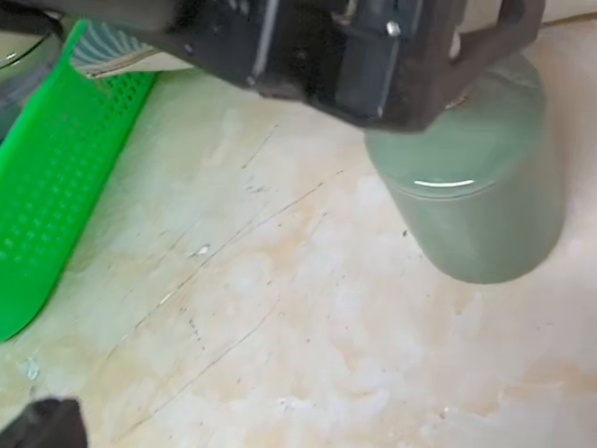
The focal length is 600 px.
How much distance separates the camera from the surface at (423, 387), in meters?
0.293m

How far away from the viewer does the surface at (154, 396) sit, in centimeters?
35.2cm

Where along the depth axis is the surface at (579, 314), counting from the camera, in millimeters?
276mm

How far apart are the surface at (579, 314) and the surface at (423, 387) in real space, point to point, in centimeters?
7.8cm

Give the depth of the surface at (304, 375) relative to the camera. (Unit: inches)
12.6in

